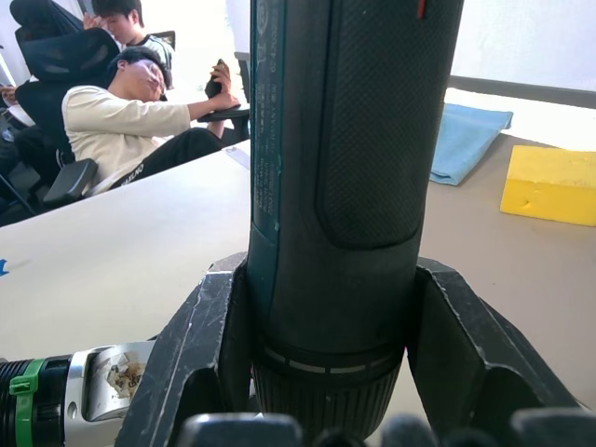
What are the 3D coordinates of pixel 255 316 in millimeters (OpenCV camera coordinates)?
(-9, 21, 80)

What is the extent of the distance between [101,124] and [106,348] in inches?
38.96

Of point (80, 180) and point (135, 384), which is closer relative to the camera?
point (135, 384)

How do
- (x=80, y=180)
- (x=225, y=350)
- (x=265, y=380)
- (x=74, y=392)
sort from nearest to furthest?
(x=225, y=350), (x=265, y=380), (x=74, y=392), (x=80, y=180)

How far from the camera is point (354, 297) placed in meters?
0.070

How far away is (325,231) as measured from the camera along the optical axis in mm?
64

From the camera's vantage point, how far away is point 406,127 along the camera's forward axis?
6.0cm

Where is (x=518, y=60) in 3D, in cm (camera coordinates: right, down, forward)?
(41.0, -29.9, 67.9)

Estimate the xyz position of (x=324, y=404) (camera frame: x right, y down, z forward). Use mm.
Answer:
(6, 41, 81)

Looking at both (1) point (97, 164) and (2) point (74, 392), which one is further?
(1) point (97, 164)

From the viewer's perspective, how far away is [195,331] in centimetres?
6.2

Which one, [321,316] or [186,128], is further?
[186,128]

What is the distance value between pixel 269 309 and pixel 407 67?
5.2 centimetres

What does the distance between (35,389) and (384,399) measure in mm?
204

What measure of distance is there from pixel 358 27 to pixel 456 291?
0.167 feet

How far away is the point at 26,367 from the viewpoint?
0.210 m

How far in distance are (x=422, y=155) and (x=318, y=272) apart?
28 millimetres

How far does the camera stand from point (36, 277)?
45.8 centimetres

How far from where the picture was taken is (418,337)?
8.0 centimetres

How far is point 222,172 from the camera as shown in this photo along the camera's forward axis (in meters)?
0.667

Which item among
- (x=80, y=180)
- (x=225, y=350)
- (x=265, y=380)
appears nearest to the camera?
(x=225, y=350)

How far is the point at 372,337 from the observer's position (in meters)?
0.075

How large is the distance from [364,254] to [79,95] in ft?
4.028
